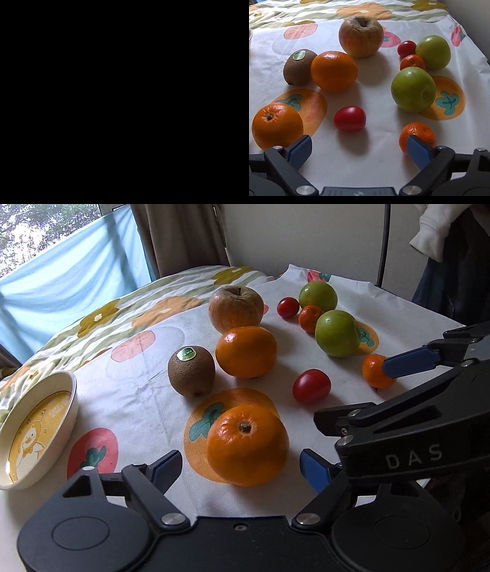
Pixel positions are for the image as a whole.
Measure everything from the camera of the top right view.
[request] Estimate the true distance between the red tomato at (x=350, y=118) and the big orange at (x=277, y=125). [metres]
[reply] About 0.075 m
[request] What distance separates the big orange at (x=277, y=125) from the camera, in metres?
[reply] About 0.159 m
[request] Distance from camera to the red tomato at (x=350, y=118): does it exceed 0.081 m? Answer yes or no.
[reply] Yes
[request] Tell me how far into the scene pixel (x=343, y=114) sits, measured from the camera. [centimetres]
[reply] About 19.0 cm
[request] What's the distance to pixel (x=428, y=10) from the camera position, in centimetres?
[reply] About 84.7 cm
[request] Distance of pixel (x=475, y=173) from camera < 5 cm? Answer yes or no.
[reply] No
